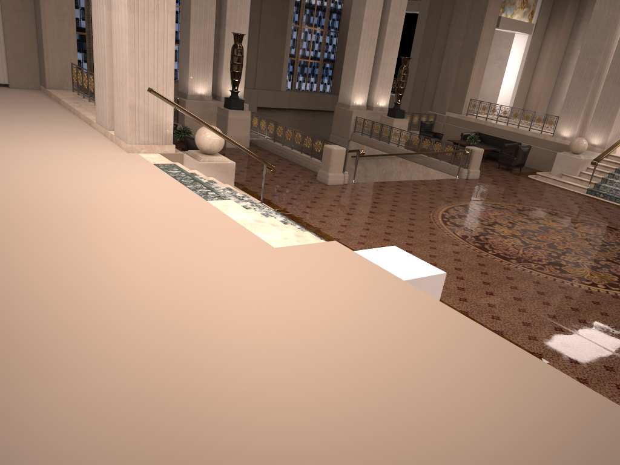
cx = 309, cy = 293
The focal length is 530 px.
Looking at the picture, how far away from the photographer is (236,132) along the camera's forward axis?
14.2 metres

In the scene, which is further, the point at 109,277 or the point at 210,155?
the point at 210,155

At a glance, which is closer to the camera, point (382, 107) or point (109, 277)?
point (109, 277)

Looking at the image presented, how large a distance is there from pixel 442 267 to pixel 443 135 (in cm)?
1399

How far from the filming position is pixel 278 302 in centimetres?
419

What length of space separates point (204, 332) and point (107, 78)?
21.4ft

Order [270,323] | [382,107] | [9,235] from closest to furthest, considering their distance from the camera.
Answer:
[270,323]
[9,235]
[382,107]

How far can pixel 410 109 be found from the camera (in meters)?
22.2

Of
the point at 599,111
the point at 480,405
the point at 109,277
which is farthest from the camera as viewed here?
the point at 599,111

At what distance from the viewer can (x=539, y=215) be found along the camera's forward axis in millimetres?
12005

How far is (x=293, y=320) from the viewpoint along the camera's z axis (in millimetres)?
3950

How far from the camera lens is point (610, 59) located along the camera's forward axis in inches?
631

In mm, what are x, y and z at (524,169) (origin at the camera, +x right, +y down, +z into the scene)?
(7000, -4072, 17446)

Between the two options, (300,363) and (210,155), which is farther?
(210,155)

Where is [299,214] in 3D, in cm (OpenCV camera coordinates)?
(-19, -143, 966)

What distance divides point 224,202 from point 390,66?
46.1 ft

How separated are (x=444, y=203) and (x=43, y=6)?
9.65 metres

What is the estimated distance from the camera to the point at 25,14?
1188 cm

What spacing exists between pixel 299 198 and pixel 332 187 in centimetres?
144

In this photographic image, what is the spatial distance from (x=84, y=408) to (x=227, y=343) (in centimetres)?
103

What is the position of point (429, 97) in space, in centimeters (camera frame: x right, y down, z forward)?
(477, -783, 2126)

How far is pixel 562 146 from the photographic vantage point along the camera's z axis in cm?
1693

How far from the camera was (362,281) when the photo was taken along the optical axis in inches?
189
